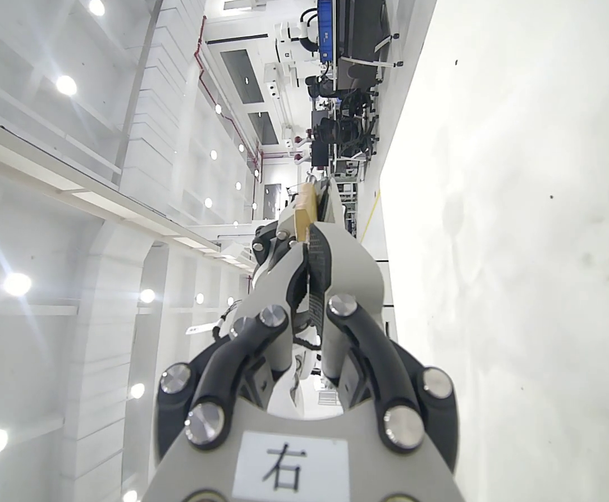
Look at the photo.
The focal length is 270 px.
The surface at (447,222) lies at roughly 1.0 feet from the camera.
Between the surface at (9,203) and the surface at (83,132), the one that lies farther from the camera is the surface at (83,132).
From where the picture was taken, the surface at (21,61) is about 7.6 feet away.
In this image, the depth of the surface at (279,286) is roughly 0.3 feet.
